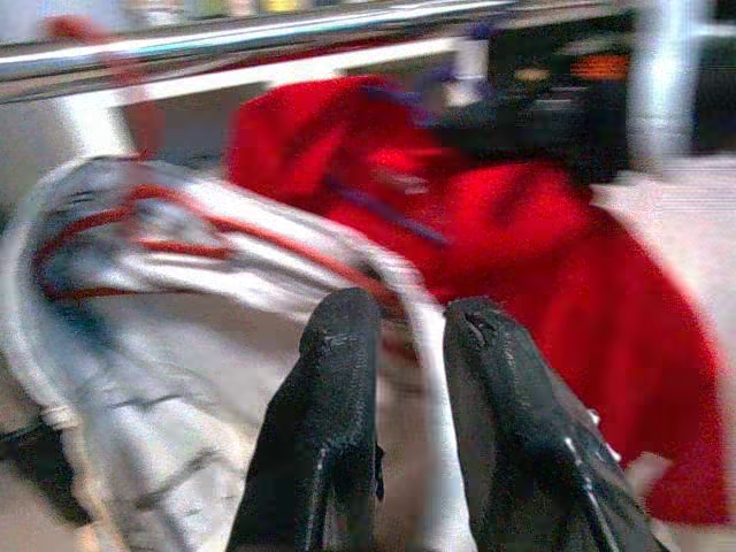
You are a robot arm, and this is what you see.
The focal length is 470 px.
Give the depth of the point at <307, 344> relative to the camera.
Answer: 7.6 cm
is the point at <338, 340> further away than 14 cm from cam
Answer: nope
distance from camera to the point at <497, 350>?
Answer: 7.2 cm
